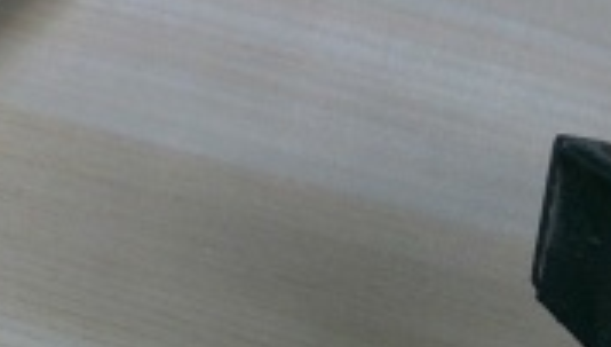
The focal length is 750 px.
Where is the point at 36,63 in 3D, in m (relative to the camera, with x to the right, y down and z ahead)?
(-0.061, -0.025, 0.161)

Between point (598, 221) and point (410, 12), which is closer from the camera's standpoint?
point (598, 221)

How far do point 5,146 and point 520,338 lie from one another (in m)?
0.111

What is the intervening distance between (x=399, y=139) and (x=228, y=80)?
0.038 meters

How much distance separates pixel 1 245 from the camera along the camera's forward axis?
152 millimetres

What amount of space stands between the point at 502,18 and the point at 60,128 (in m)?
0.097

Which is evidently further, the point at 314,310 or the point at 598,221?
the point at 314,310

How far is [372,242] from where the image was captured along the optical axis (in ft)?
0.501

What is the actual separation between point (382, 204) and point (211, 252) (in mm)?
36

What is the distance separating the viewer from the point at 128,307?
0.149 m

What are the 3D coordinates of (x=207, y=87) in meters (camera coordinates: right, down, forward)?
(-0.021, -0.019, 0.160)

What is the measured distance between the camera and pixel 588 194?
0.310ft

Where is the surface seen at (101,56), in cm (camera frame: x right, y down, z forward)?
(-4.6, -2.6, 16.1)

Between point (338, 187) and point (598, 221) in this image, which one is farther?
point (338, 187)

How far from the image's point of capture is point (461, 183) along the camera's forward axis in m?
0.155

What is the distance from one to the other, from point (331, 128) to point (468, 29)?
0.118 feet

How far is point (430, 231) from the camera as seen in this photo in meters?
0.153

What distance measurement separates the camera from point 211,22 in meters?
0.163

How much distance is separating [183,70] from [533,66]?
7.2cm

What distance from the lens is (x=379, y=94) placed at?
0.159 meters

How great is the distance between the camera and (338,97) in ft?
0.522
